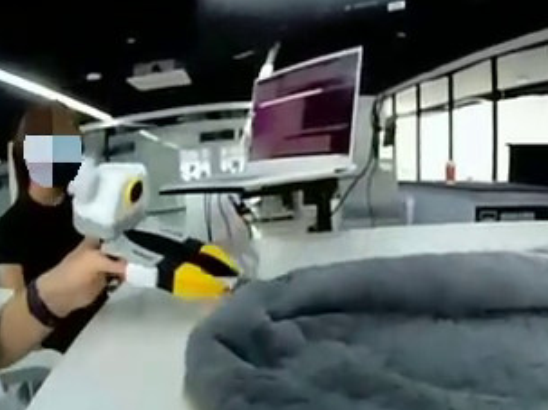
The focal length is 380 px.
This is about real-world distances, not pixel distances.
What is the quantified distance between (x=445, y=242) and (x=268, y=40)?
57.9cm

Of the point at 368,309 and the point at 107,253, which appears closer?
the point at 368,309

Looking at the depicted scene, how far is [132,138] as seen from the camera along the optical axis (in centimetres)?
625.7

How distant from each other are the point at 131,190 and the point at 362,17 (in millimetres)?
518

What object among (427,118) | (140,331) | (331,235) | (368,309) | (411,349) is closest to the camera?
(411,349)

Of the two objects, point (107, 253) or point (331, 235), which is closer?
point (107, 253)

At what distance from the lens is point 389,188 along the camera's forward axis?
2.84m

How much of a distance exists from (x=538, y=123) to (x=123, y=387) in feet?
14.21

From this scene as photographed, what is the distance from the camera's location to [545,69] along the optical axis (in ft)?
10.29

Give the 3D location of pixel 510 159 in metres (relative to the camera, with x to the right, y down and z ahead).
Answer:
(2.561, -0.625, 3.674)

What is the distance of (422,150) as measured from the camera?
19.116ft

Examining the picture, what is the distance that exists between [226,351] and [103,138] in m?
6.86

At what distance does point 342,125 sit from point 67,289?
554 millimetres

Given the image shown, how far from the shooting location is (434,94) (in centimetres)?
537.1

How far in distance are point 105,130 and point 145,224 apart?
21.747 feet

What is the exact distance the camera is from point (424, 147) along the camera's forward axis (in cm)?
573.6

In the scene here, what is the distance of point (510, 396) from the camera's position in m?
0.15

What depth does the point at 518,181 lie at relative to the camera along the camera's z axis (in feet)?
11.60

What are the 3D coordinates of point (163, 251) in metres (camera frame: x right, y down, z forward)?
(-0.115, 0.043, 0.385)

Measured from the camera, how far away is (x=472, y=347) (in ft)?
0.70

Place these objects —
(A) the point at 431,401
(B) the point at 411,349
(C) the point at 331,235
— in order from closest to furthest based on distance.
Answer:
(A) the point at 431,401 → (B) the point at 411,349 → (C) the point at 331,235

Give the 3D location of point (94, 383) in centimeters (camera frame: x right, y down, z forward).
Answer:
(-14.3, 12.1, 24.4)

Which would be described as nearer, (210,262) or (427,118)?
(210,262)
